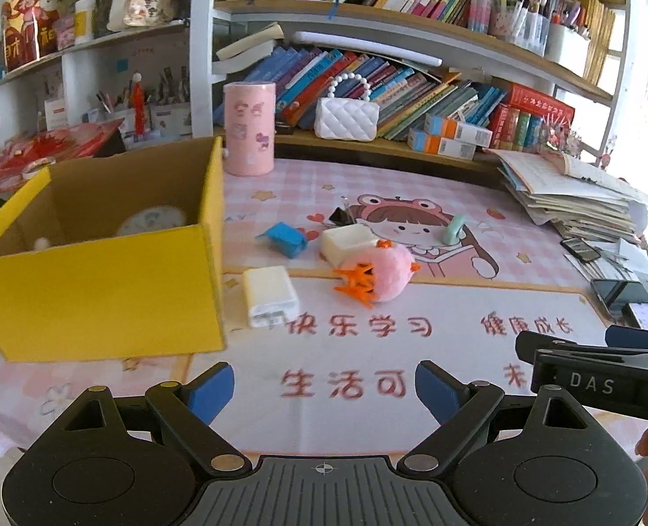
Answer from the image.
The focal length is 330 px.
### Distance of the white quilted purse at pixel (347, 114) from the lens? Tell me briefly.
About 24.2 inches.

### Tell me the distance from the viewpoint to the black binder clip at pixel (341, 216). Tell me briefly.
Somewhere near 15.4 inches.

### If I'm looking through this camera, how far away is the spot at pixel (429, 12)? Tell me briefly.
It's roughly 20.7 inches from the lens.

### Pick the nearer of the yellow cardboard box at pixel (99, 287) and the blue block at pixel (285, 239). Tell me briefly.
the yellow cardboard box

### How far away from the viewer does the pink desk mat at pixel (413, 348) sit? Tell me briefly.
11.0 inches or so.

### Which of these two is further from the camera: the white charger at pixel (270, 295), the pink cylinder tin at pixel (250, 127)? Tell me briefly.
My answer is the pink cylinder tin.

